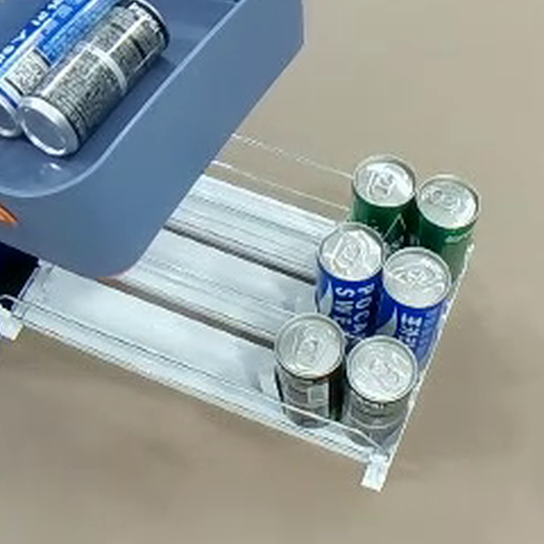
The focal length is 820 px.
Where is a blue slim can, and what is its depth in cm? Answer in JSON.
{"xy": [415, 275], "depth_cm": 60.3}
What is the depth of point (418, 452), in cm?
69.4
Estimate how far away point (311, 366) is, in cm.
58.4
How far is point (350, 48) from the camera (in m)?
0.894
